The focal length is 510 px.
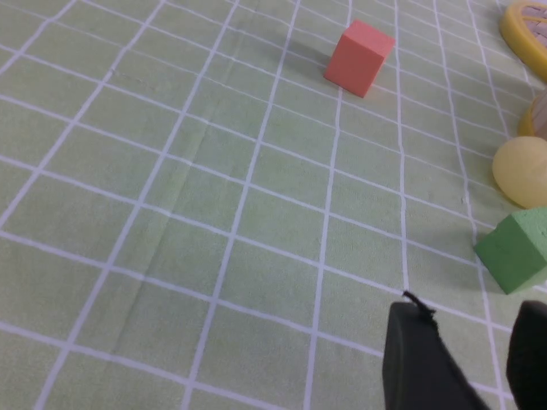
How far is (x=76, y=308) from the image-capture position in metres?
0.202

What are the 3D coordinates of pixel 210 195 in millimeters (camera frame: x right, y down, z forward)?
(-33, -5, 266)

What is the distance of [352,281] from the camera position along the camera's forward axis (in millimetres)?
259

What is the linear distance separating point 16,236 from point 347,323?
0.493 feet

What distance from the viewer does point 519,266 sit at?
28.1cm

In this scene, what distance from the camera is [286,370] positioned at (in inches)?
8.42

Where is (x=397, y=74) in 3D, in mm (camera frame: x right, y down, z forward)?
(101, -106, 422)

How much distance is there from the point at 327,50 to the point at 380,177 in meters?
0.138

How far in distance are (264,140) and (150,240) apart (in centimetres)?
10.6

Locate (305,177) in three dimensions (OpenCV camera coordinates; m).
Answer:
(0.018, -0.016, 0.299)

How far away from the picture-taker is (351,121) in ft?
1.163

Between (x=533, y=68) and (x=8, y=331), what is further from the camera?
(x=533, y=68)

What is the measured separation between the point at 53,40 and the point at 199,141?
109 millimetres

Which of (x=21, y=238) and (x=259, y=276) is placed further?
(x=259, y=276)

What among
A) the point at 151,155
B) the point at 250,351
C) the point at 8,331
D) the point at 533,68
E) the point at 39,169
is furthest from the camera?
the point at 533,68

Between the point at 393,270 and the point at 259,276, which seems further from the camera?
the point at 393,270

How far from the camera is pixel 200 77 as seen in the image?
1.086 ft

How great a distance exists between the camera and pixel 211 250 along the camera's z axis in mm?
243

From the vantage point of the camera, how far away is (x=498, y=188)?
35.8 cm

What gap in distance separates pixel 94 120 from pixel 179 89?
0.203 ft

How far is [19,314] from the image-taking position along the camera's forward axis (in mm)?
193

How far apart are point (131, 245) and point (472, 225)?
20.8 cm

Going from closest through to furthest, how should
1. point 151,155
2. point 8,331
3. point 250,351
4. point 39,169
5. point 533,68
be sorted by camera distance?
point 8,331 < point 250,351 < point 39,169 < point 151,155 < point 533,68
